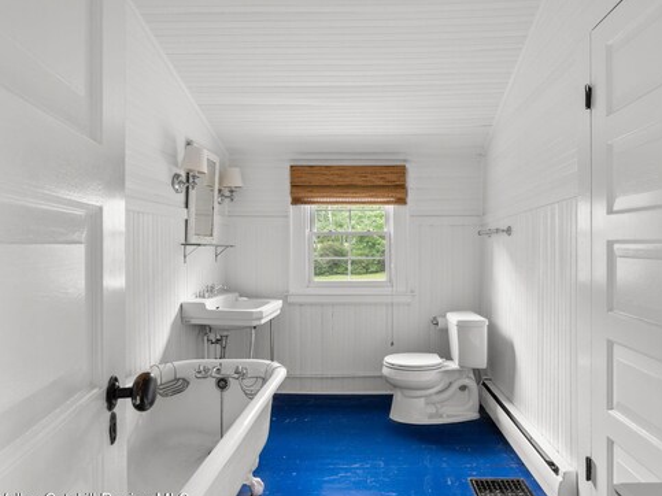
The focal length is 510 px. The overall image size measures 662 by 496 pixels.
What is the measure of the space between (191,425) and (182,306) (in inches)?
33.8

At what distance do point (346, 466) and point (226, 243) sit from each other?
83.9 inches

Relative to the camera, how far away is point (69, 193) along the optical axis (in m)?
0.91

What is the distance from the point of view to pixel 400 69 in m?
3.13

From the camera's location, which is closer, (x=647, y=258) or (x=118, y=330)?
(x=118, y=330)

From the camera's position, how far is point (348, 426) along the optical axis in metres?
3.57

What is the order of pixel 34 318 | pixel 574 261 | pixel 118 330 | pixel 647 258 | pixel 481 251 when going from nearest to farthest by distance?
pixel 34 318 < pixel 118 330 < pixel 647 258 < pixel 574 261 < pixel 481 251

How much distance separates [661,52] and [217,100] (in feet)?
9.26

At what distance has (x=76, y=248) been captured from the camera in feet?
3.07

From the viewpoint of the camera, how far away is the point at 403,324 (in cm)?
429

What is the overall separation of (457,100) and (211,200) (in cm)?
193

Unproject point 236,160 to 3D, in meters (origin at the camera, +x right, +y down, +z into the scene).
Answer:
(-0.79, -0.74, 4.39)

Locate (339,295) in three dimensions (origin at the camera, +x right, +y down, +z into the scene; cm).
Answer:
(8, 40, 433)

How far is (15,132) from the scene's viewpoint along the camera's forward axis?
2.45 feet

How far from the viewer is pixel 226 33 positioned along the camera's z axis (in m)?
2.87

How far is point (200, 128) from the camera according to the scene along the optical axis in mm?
3772

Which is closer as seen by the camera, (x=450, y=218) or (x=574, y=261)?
(x=574, y=261)

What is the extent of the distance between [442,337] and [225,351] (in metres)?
1.76

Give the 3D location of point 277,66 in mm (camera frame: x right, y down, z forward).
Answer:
(-326, -1123, 3159)

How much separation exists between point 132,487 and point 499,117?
3.16 metres

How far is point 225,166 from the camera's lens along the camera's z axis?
432 centimetres

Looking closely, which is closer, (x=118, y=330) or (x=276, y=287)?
(x=118, y=330)

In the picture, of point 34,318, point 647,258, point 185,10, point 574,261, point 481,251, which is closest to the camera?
point 34,318
